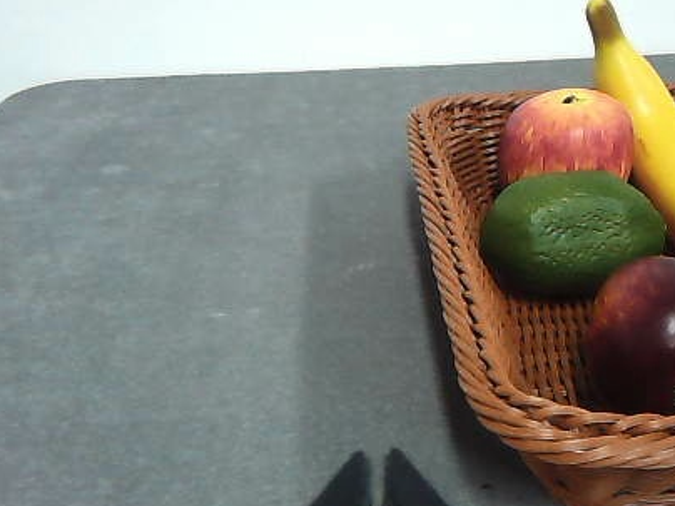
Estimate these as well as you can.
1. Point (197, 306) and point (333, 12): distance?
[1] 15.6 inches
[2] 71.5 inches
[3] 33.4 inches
[1]
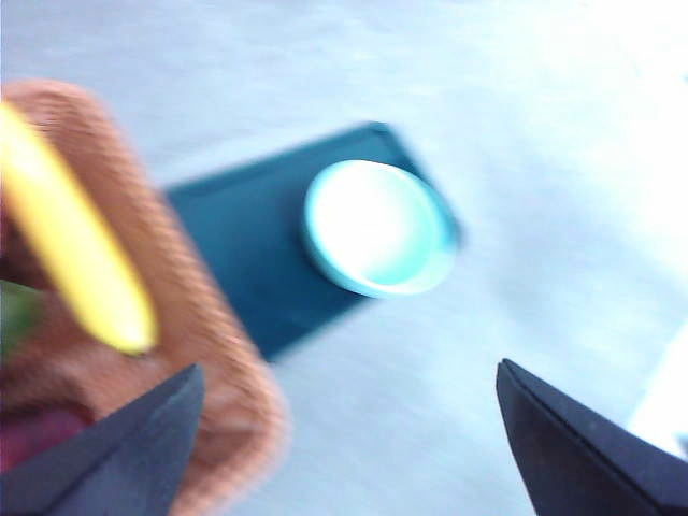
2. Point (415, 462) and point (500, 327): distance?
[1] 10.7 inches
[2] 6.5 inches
[2]
